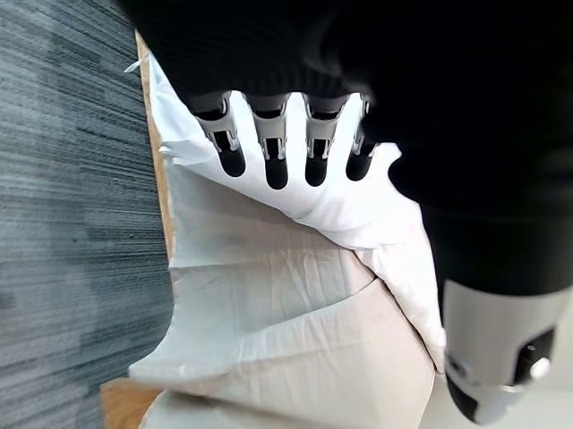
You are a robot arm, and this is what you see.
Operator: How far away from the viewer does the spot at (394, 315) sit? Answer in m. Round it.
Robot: It's about 0.38m away.
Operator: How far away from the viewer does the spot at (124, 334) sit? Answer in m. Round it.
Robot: It's about 0.65m away.
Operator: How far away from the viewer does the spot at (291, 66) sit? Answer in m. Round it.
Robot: It's about 0.07m away.
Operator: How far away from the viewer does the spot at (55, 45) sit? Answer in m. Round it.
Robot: It's about 0.65m away.
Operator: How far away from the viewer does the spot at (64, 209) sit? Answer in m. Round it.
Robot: It's about 0.61m away.
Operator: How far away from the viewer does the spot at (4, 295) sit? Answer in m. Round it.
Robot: It's about 0.50m away.
